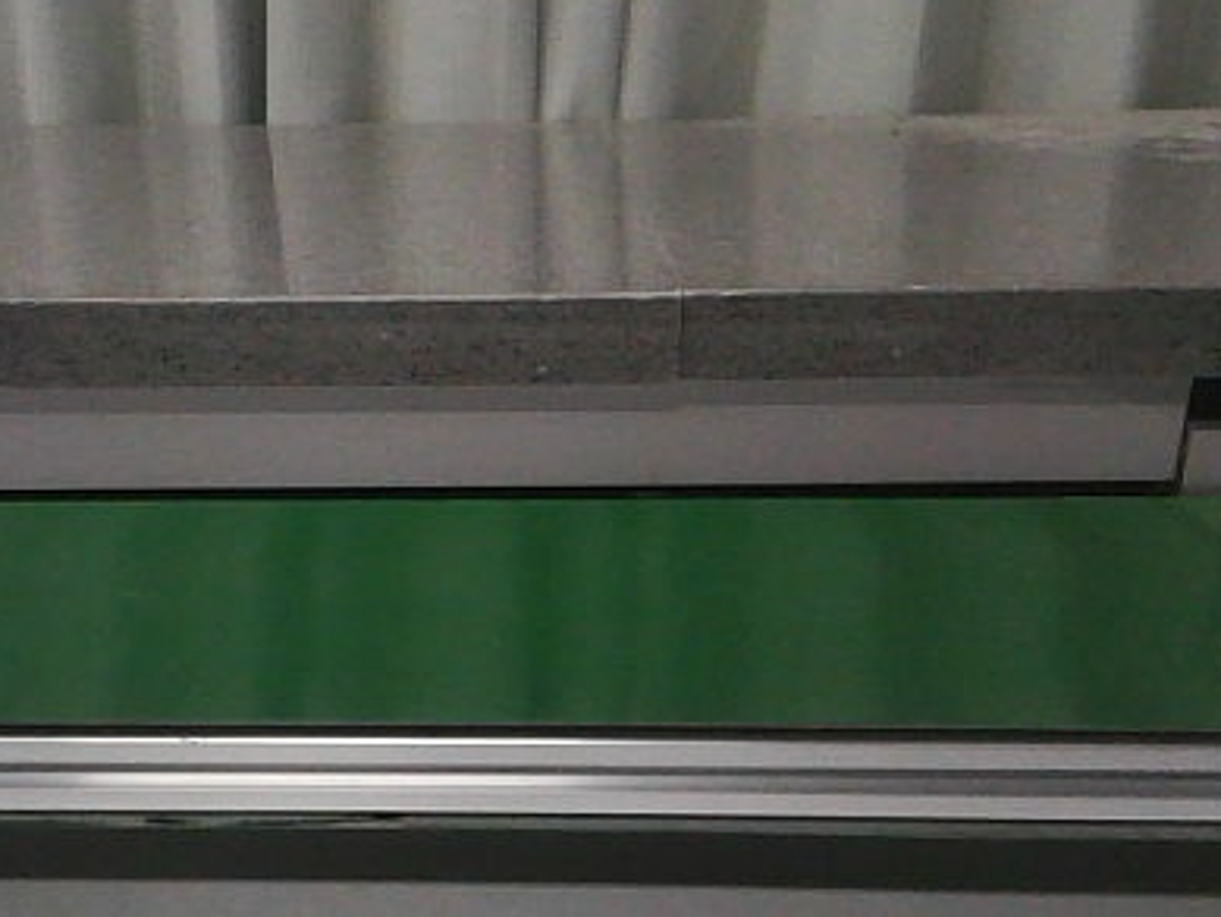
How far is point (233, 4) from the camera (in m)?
1.232
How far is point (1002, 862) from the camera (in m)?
0.423
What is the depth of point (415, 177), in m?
1.247
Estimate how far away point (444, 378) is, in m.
0.672
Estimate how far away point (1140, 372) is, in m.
0.659
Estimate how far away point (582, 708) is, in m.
0.364
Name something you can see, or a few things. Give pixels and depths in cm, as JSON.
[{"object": "green conveyor belt", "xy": [808, 613], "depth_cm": 40.6}, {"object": "grey cabinet front panel", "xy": [331, 434], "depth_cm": 69.2}]
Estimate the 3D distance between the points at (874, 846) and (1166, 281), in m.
0.340
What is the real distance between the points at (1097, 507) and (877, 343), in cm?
19.6
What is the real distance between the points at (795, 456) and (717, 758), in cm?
35.6
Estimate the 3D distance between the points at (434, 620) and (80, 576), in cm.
10.3
